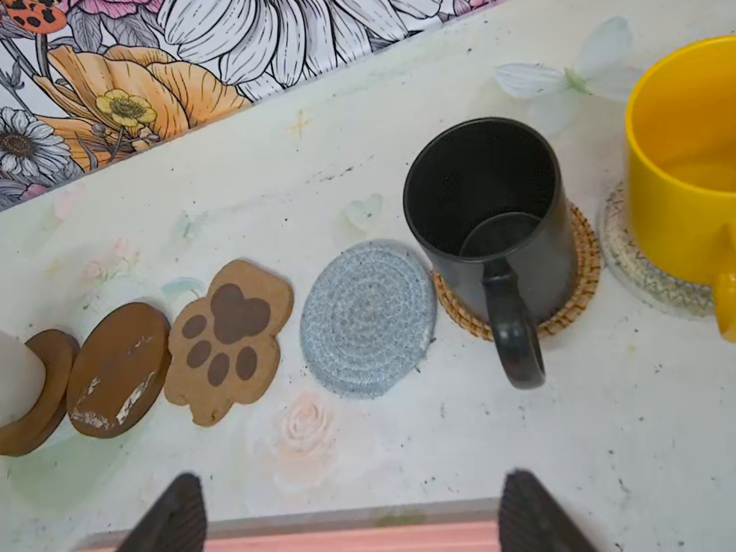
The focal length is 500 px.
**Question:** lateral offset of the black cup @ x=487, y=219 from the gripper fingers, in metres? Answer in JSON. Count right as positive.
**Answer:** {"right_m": 0.095}

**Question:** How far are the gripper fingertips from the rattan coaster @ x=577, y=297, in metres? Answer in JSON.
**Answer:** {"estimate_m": 0.251}

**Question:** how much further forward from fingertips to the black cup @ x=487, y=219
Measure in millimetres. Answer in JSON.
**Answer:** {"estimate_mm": 239}

